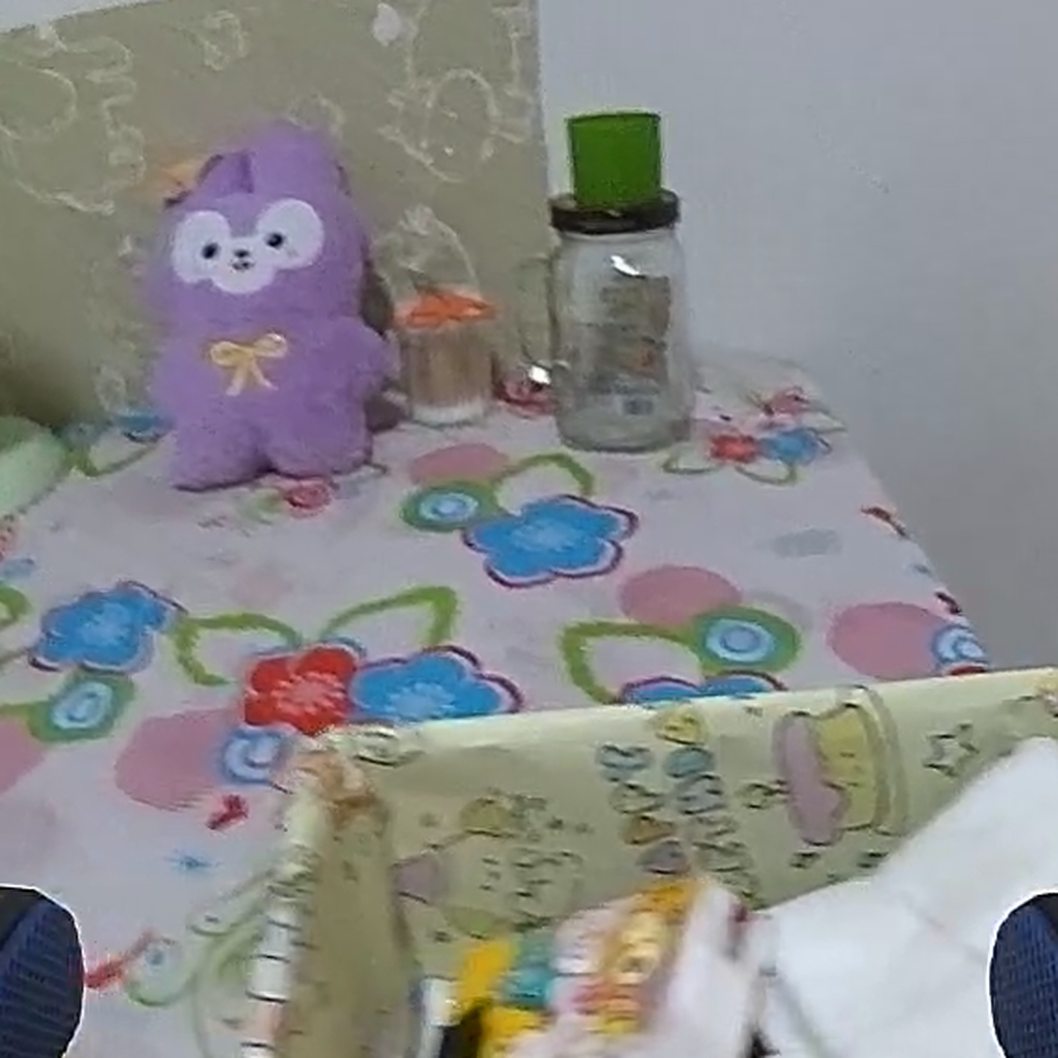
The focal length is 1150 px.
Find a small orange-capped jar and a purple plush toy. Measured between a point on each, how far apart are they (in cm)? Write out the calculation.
Small orange-capped jar: pixel (446, 357), depth ≈ 67.5 cm
Purple plush toy: pixel (255, 322), depth ≈ 62.0 cm
Difference across the image ≈ 10.5 cm
Depth difference = 67.5 - 62.0 = 5.5 cm
Total distance = √(difference across the image² + depth difference²) = √(10.5² + 5.5²) = 11.9 cm
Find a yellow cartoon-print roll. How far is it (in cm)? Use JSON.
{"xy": [596, 1010], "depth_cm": 20.7}
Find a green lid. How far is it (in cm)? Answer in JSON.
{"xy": [617, 162], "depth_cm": 57.4}
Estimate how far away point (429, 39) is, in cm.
65.7
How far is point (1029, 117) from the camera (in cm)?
68.2
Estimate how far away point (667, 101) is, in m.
0.681
